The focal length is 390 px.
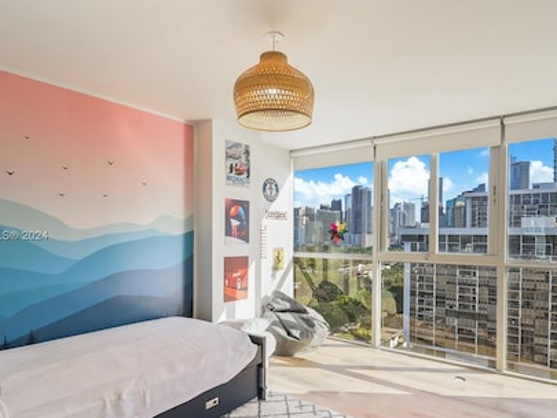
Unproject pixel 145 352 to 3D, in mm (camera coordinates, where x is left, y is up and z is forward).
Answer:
(874, -962, 2595)

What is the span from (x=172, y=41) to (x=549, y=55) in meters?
2.32

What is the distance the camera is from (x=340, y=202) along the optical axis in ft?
16.0

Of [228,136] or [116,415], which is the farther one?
[228,136]

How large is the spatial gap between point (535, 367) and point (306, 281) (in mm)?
2753

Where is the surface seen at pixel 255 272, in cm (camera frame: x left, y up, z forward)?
(25, -75, 447)

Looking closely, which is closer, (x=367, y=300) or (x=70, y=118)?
(x=70, y=118)

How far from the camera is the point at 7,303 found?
9.31ft

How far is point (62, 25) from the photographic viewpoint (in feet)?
7.52

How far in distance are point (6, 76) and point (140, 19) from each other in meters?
1.36

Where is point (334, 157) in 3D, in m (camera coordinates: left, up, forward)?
(-0.72, 0.63, 4.81)

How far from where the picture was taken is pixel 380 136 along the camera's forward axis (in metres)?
4.38

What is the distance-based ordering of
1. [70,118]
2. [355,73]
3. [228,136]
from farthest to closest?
[228,136] → [70,118] → [355,73]

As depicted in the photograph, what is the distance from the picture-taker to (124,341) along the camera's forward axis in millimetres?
2816

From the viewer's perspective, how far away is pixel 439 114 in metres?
3.58

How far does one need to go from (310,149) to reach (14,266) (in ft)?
11.0

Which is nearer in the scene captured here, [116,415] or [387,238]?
[116,415]

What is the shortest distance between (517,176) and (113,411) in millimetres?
3747

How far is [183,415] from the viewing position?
2.46 m

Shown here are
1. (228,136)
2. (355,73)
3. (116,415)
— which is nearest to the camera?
(116,415)

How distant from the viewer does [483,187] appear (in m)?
3.72

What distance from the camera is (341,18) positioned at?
2059mm

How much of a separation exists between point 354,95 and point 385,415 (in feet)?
8.20
